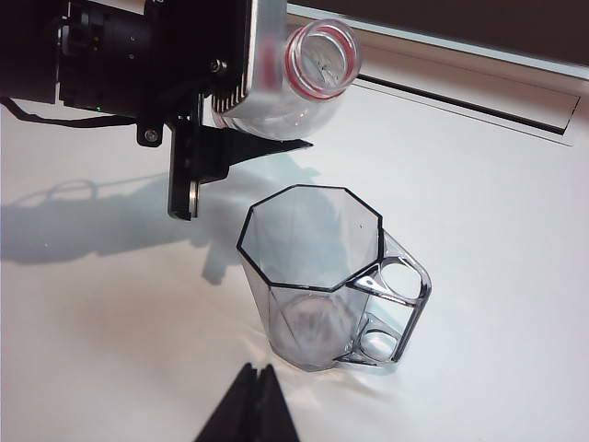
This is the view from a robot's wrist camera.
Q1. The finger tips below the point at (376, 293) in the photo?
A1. Yes.

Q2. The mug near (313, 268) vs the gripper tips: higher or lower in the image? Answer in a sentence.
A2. The mug near (313, 268) is higher in the image.

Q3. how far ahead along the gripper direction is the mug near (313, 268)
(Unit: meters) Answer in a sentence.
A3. The forward offset of the mug near (313, 268) from the gripper's fingertips along the tool axis is 0.170 meters.

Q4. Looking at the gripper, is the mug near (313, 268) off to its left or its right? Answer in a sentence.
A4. To reach the mug near (313, 268), the hand has to go right.

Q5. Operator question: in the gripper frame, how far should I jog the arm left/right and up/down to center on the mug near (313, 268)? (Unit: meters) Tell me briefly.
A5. Shift 0.015 meters right and 0.101 meters down.

